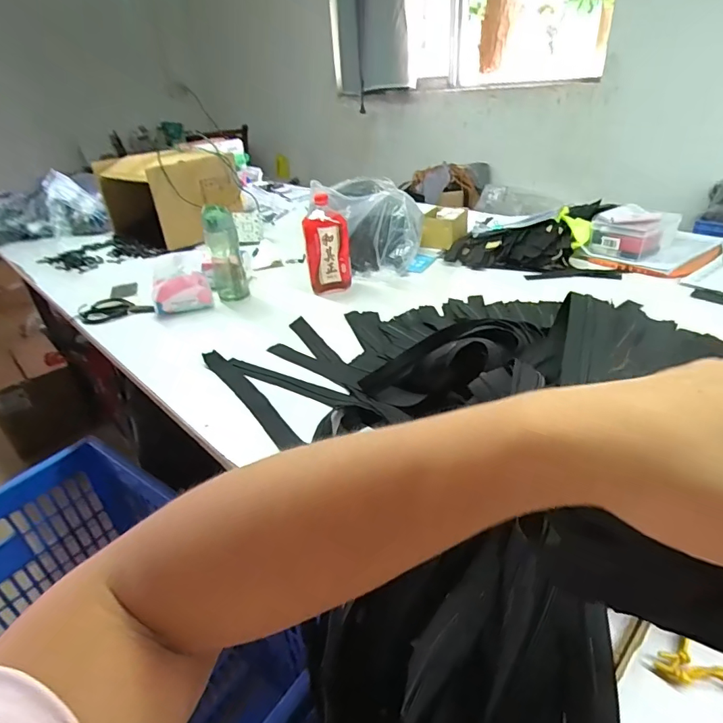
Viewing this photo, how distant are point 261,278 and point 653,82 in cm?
220.3

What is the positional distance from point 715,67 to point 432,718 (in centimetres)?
279.4

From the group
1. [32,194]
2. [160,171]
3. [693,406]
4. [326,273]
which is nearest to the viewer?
[693,406]

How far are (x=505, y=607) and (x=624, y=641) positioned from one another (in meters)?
0.126

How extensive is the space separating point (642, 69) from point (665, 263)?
1743 millimetres

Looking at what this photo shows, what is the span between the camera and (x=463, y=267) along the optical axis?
45.18 inches

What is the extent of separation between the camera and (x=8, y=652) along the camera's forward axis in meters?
0.174

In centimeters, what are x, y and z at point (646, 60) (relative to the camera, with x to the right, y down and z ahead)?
(131.8, -139.0, 214.0)

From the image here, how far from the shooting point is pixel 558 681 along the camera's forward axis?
13.26 inches

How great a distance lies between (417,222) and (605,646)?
2.972 ft

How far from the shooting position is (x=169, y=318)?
1052 millimetres

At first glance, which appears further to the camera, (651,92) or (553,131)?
(553,131)

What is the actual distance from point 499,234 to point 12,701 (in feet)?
3.995

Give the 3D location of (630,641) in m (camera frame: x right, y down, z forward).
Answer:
(0.225, 0.235, 0.388)

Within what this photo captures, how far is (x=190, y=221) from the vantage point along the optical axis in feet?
4.814

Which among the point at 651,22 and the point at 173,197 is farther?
the point at 651,22

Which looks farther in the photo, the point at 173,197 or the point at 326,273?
the point at 173,197

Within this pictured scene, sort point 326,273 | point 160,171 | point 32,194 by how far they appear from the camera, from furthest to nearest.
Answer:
point 32,194, point 160,171, point 326,273

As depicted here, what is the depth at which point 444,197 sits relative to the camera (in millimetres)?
2734

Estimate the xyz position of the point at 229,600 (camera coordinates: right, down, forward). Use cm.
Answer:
(-5.6, 10.1, 19.6)

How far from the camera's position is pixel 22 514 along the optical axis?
1034 mm

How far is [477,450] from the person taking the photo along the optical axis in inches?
5.71

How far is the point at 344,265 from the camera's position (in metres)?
1.052
